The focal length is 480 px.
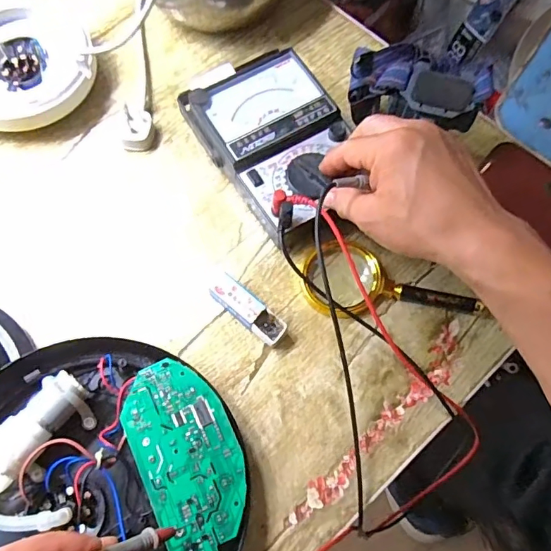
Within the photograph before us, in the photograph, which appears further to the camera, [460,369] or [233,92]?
[233,92]

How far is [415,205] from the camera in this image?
325 mm

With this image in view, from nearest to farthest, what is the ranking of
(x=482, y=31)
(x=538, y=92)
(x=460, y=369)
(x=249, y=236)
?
1. (x=460, y=369)
2. (x=249, y=236)
3. (x=538, y=92)
4. (x=482, y=31)

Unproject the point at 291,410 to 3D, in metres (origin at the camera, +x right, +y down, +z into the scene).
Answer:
(0.013, 0.111, 0.387)

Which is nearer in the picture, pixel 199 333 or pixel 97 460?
pixel 97 460

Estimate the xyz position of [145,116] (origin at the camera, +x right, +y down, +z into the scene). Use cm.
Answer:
(-12.7, -15.4, 47.5)

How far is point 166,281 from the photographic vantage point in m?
0.44

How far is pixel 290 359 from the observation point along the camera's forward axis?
15.91 inches

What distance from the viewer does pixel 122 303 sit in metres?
0.43

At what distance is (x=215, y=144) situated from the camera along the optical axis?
445 mm

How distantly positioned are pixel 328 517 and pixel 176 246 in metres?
0.27

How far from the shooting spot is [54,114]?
47.6 centimetres

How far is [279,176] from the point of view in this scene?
0.43 m

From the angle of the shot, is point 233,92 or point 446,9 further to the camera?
point 446,9

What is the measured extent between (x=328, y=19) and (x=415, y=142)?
288 mm

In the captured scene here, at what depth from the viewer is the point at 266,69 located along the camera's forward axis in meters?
0.47

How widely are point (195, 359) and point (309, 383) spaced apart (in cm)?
9.8

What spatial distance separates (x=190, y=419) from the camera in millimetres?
345

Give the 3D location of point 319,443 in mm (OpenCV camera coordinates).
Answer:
(35, 134, 378)

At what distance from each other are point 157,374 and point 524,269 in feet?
0.85

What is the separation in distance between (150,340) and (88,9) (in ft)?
1.26

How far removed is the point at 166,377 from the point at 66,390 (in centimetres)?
7.2

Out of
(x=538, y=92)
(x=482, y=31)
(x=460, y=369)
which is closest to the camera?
(x=460, y=369)
